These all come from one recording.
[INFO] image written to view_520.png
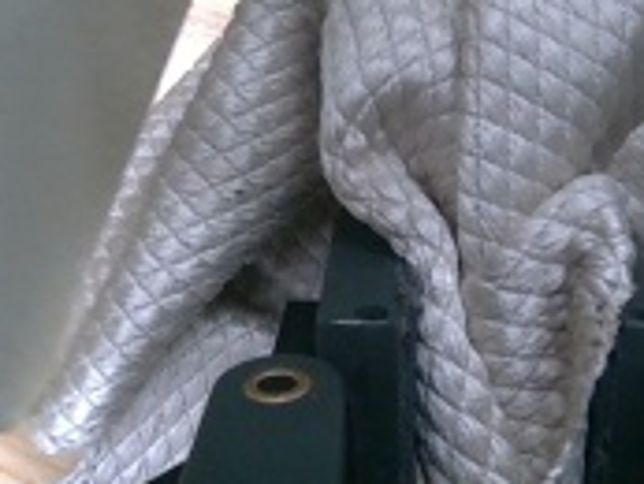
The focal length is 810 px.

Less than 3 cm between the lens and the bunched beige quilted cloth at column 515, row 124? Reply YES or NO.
NO
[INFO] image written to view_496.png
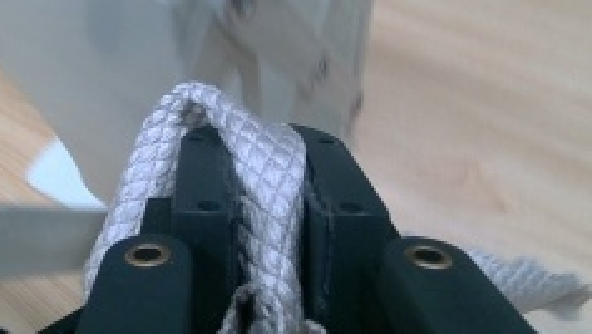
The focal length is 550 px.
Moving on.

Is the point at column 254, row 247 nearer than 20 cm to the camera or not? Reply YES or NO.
YES
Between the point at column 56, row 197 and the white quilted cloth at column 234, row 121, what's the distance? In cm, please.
18.0
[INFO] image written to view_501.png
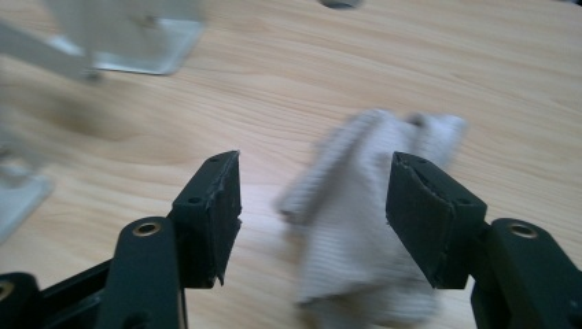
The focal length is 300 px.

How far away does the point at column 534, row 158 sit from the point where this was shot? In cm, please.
20.1
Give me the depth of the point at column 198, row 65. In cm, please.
26.1
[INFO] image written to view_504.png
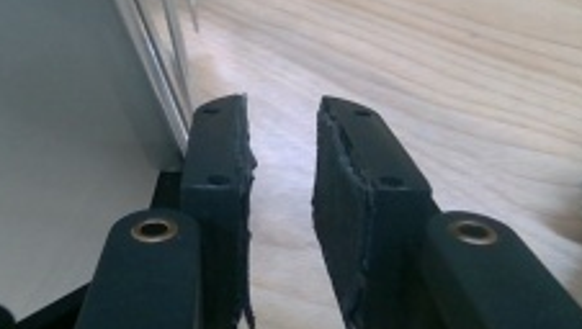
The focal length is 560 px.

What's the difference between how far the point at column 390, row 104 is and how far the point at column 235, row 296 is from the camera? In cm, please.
9.4
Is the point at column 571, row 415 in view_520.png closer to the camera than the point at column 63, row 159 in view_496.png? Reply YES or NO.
YES
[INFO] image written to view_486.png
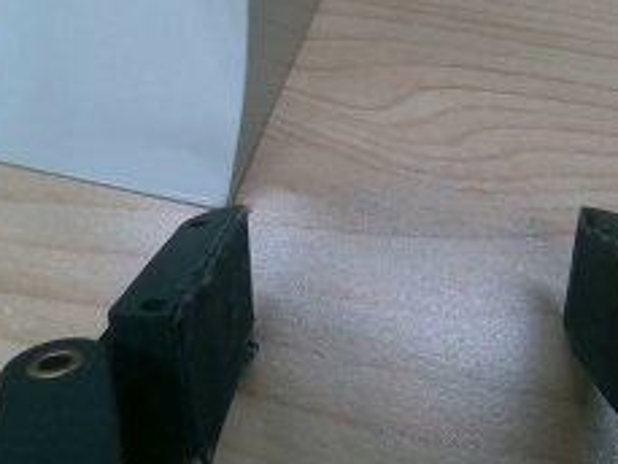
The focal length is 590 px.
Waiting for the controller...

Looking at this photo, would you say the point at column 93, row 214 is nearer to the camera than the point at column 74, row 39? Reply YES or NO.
YES
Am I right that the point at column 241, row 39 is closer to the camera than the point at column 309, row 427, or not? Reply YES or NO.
NO
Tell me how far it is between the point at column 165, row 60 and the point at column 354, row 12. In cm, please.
4.8
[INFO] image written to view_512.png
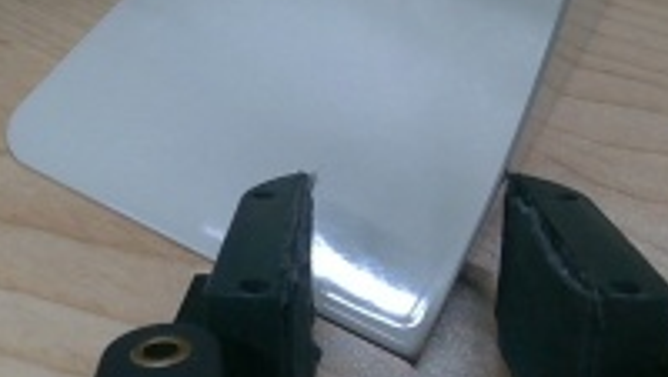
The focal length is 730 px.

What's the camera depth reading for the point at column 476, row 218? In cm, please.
11.9
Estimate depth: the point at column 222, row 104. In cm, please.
13.4
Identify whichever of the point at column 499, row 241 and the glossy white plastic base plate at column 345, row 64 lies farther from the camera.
glossy white plastic base plate at column 345, row 64
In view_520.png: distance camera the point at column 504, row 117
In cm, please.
7.8
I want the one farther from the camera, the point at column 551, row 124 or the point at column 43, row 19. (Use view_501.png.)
point at column 43, row 19
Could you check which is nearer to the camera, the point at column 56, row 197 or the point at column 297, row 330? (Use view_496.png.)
point at column 297, row 330
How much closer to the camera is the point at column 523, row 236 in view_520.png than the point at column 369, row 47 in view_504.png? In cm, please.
10.7
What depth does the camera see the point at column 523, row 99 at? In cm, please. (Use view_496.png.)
28.1
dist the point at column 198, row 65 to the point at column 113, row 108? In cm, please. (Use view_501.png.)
7.8
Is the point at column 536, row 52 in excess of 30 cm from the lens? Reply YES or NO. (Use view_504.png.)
NO
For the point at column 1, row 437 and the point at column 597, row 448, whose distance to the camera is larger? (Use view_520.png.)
point at column 1, row 437
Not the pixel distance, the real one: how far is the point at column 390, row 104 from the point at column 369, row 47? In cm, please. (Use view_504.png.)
2.3
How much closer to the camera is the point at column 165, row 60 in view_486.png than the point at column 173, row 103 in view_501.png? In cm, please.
9.1
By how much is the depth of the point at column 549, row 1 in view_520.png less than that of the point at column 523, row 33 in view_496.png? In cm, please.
22.8
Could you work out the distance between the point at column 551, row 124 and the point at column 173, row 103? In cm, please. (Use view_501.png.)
28.5
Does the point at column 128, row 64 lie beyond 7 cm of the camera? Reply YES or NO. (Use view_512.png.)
YES
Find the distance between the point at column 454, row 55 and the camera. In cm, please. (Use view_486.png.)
13.8
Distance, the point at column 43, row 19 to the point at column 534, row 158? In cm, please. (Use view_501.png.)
45.8
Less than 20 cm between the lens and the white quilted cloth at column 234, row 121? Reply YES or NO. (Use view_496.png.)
YES
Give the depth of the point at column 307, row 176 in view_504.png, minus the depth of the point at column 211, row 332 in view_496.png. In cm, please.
8.7
